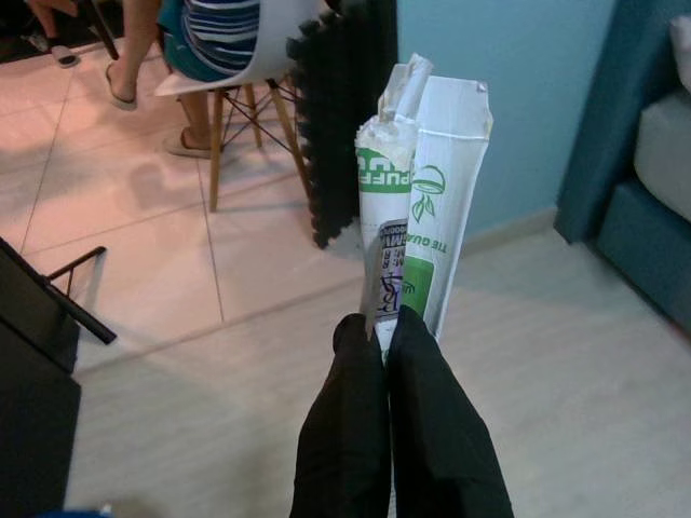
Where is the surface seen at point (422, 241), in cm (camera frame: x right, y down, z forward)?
(1.8, -0.4, 10.6)

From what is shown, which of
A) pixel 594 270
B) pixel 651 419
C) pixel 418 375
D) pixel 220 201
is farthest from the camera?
pixel 220 201

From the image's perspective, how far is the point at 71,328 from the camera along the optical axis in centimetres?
101.7

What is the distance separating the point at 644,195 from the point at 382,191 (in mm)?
959

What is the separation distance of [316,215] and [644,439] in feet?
2.579

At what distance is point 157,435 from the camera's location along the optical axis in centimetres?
86.7

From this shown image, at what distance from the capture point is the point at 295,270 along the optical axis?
3.649 ft

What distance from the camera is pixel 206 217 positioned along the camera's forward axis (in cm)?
128.7

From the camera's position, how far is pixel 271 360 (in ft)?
3.096

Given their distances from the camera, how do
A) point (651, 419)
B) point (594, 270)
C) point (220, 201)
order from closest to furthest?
point (651, 419) → point (594, 270) → point (220, 201)

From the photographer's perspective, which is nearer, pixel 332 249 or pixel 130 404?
pixel 130 404

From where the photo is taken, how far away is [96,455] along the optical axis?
33.68 inches

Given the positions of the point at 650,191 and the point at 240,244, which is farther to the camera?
the point at 240,244

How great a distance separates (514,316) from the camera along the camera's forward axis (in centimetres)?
94.2

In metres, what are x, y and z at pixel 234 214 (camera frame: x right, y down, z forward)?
(-0.331, -0.124, 1.282)

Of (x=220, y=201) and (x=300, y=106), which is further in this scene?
(x=220, y=201)

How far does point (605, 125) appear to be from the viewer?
862mm

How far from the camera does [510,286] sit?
3.260 ft

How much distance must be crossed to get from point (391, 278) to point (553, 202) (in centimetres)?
104.9

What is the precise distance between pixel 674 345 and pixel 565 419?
0.894 feet

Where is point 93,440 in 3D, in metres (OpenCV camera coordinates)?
(-0.509, 0.367, 0.873)

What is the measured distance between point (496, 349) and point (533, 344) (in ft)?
0.250

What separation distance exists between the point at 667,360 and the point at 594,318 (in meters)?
0.143
